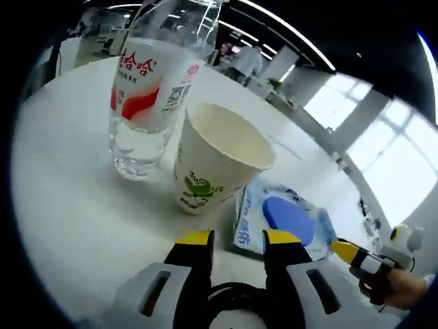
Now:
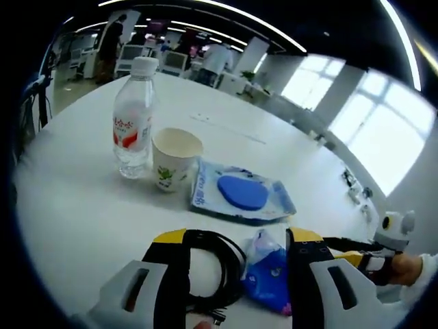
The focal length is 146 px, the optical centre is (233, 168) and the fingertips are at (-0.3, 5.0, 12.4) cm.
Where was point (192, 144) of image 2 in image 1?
[253, 145]
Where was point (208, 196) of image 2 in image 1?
[252, 228]
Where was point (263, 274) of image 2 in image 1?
out of view
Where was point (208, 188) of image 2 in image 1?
[253, 215]
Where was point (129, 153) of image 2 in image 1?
[134, 133]
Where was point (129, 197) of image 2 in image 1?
[130, 210]
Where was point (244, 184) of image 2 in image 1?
[291, 210]
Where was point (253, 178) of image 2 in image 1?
[299, 202]
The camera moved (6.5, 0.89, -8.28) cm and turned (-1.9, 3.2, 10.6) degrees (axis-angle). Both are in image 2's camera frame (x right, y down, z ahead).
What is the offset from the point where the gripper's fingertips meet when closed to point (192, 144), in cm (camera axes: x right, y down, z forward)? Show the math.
Match in image 1: (253, 145)
Lens distortion: small
With the camera's turn undone = (253, 145) rotated by (1.9, -3.2, -10.6) degrees = (240, 138)
Shift in x = 240 - 192 = 48 px
Pixels from centre = 240 - 233 = 7 px
Depth = (focal length · move right - pixels from centre · move ahead) / shift = (146 · 6.5 - 7 · (-8.28)) / 48 = (949 - (-57.96)) / 48 = 1006.96 / 48 = 21.0 cm
Right of the camera ≈ -6.1 cm
Down from the camera ≈ -3.5 cm
From the fingertips = (right, down, depth) - fingertips = (-6.1, -3.5, 21.0) - (-0.3, 5.0, 12.4) = (-5.8, -8.5, 8.6) cm
Between the fingers? no
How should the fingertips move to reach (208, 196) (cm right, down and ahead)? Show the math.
Match in image 1: (252, 228)
Lens distortion: small
With the camera's turn undone = (252, 228) rotated by (1.9, -3.2, -10.6) degrees = (254, 218)
Shift in x = 254 - 208 = 46 px
Pixels from centre = 254 - 233 = 21 px
Depth = (focal length · move right - pixels from centre · move ahead) / shift = (146 · 6.5 - 21 · (-8.28)) / 46 = (949 - (-173.88)) / 46 = 1122.88 / 46 = 24.4 cm
Right of the camera = (x - centre x) · depth / focal length = (208 - 233) · 24.4 / 146 = -4.2 cm
Down from the camera = (y - centre y) · depth / focal length = (196 - 168) · 24.4 / 146 = 4.7 cm
From the fingertips = (right, down, depth) - fingertips = (-4.2, 4.7, 24.4) - (-0.3, 5.0, 12.4) = (-3.9, -0.3, 12.0) cm
Between the fingers? no
